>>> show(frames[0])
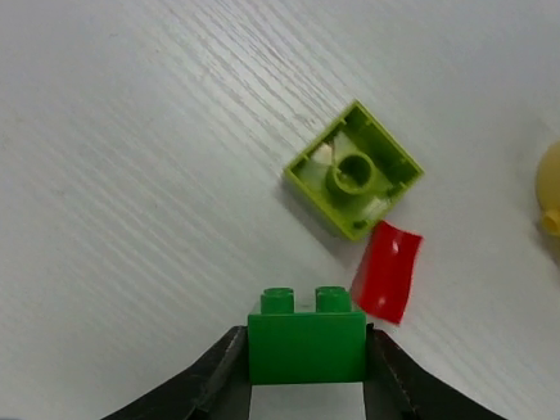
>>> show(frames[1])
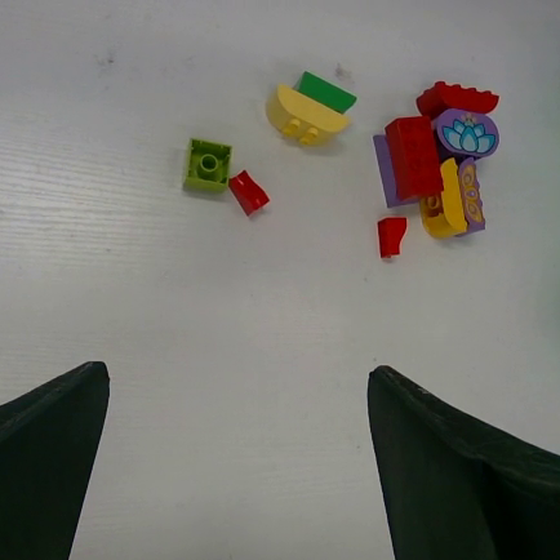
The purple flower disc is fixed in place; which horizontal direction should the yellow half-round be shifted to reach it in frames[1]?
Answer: Right
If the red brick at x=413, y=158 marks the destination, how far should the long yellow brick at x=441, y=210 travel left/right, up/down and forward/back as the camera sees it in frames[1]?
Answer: 2.9cm left / 3.7cm up / 1.8cm back
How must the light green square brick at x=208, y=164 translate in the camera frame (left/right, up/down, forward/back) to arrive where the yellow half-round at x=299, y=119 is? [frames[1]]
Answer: 6.9cm right / 3.6cm up / 0.5cm forward
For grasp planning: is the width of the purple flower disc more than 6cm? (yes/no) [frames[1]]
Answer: No
